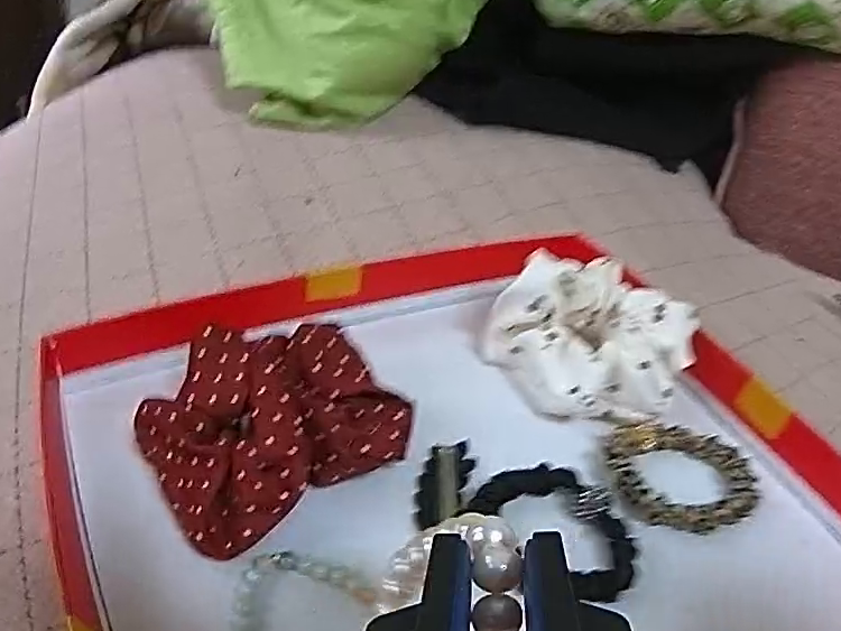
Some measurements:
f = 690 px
If the photo were rotated 180 degrees, which side of the red bow would the black scrunchie at (544,479) be on, left or right?
left
Which side of the red bow is the midpoint between the red bow and the black scrunchie at (544,479), left or right?
right
To centre the white scrunchie at (588,342) in the photo, should the camera be panned right or left?
right
